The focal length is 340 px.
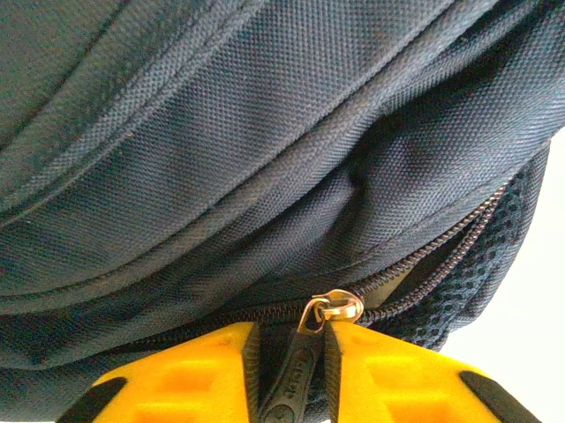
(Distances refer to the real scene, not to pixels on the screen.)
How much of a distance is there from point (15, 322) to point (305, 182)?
83 mm

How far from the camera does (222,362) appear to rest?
0.068m

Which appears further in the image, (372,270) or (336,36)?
(372,270)

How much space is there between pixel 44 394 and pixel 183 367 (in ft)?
0.187

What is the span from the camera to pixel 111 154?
0.072 meters

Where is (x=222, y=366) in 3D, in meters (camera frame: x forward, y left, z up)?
(0.067, 0.012, -0.030)

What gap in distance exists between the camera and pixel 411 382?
6.1 centimetres

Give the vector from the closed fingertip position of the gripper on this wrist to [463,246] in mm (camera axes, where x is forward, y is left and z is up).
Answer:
(6, -50, 24)

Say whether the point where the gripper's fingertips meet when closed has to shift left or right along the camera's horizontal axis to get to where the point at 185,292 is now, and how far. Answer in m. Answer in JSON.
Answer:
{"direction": "left", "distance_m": 0.027}

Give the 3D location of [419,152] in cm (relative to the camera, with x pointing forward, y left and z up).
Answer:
(7.6, -3.0, 1.3)

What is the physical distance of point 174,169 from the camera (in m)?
0.074

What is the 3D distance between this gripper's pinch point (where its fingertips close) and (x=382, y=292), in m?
0.032

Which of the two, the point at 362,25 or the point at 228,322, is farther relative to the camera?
the point at 228,322

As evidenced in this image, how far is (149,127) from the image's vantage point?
7.1 centimetres

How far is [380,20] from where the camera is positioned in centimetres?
6.4

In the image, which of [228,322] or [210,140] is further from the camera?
[228,322]

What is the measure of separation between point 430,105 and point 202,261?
2.56 inches

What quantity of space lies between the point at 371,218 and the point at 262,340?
4.5 cm

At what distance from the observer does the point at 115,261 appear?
76mm

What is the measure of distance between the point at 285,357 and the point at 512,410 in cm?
5.0

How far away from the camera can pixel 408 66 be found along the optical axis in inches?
2.66

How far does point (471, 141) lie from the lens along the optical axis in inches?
2.92

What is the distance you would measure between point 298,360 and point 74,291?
0.185ft

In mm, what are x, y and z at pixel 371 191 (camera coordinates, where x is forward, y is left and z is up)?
(80, -20, 5)
